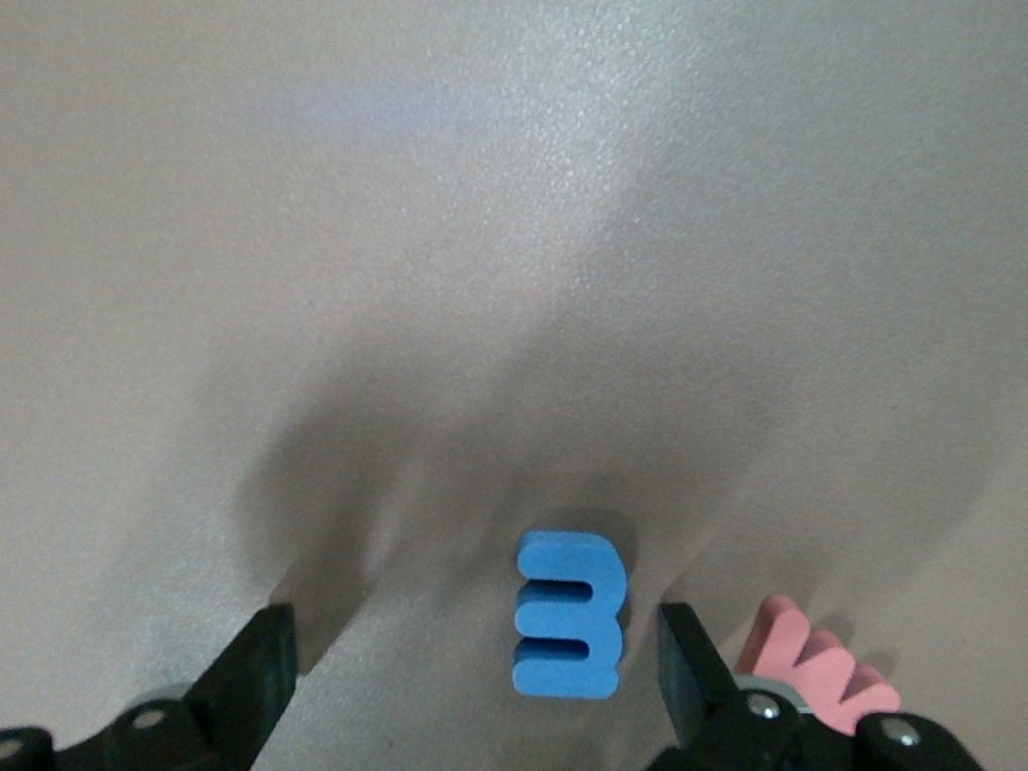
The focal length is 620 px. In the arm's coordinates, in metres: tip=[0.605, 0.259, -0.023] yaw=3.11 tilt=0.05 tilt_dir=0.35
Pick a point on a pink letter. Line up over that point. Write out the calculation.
Pink letter: pixel (819, 665)
Spot straight below the gripper: (476, 614)
Offset right in the picture ≈ 0.079 m
Offset up in the picture ≈ 0.000 m
Picture right, in the arm's axes = (cos(yaw), sin(yaw)) = (cos(3.11), sin(3.11)) = (-1.000, 0.032)
Picture up, in the arm's axes = (-sin(yaw), cos(yaw)) = (-0.032, -1.000)
Move = offset right × picture right + offset up × picture up = 0.079 × (-1.000, 0.032) + 0.000 × (-0.032, -1.000) = (-0.079, 0.003) m
Target = tip + move = (0.605, 0.259) + (-0.079, 0.003) = (0.526, 0.262) m
Distance to move = √((-0.079)² + 0.003²) = 0.079 m
Lined up already (within 0.02 m)? 0.079 ≥ 0.02, so no
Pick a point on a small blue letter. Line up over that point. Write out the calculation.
Small blue letter: pixel (571, 615)
Spot straight below the gripper: (476, 614)
Offset right in the picture ≈ 0.024 m
Offset up in the picture ≈ 0.013 m
Picture right, in the arm's axes = (cos(yaw), sin(yaw)) = (cos(3.11), sin(3.11)) = (-1.000, 0.032)
Picture up, in the arm's axes = (-sin(yaw), cos(yaw)) = (-0.032, -1.000)
Move = offset right × picture right + offset up × picture up = 0.024 × (-1.000, 0.032) + 0.013 × (-0.032, -1.000) = (-0.024, -0.012) m
Target = tip + move = (0.605, 0.259) + (-0.024, -0.012) = (0.581, 0.247) m
Distance to move = √((-0.024)² + (-0.012)²) = 0.027 m
Lined up already (within 0.02 m)? 0.027 ≥ 0.02, so no
